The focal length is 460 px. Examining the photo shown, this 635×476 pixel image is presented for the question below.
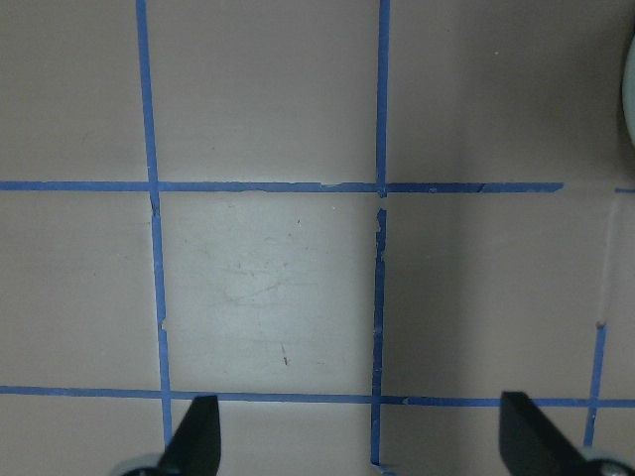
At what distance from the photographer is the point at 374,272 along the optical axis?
19.07 inches

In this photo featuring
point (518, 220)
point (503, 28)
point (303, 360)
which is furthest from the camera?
point (303, 360)

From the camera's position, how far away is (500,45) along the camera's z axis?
0.439 meters

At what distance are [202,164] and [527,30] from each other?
1.122ft

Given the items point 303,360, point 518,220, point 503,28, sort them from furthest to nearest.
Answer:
1. point 303,360
2. point 518,220
3. point 503,28

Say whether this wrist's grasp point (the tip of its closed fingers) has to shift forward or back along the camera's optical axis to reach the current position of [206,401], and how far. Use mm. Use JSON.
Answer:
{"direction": "back", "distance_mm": 20}

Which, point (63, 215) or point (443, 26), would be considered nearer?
point (443, 26)

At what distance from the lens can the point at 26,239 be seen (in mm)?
493

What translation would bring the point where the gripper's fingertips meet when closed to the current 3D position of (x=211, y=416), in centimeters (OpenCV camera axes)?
(-4.4, -0.5, -2.4)

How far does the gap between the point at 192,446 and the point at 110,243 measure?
42.1cm

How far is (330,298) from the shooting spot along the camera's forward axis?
49.1 centimetres

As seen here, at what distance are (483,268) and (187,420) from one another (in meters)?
0.408

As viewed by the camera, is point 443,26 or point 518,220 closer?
point 443,26

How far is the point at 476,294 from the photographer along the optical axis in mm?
485

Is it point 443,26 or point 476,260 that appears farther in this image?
point 476,260

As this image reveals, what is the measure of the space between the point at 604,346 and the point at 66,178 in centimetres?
59.7

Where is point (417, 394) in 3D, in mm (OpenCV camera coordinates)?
(106, 174, 508)

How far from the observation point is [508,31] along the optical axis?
0.436m

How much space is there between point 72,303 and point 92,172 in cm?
14.8

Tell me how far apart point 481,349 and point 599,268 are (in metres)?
0.147

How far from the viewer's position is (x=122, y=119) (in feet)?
1.526

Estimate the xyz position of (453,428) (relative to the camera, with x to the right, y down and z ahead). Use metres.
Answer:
(0.148, 0.215, 0.514)

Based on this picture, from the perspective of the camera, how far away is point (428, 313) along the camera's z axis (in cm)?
49.1

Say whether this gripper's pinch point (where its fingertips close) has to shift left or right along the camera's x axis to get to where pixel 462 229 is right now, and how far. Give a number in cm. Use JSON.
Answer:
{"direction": "right", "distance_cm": 13.3}

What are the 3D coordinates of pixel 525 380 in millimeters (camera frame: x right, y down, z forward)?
(222, 156, 501)

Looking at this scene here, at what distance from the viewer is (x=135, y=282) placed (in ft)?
1.629

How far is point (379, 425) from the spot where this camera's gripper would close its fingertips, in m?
0.392
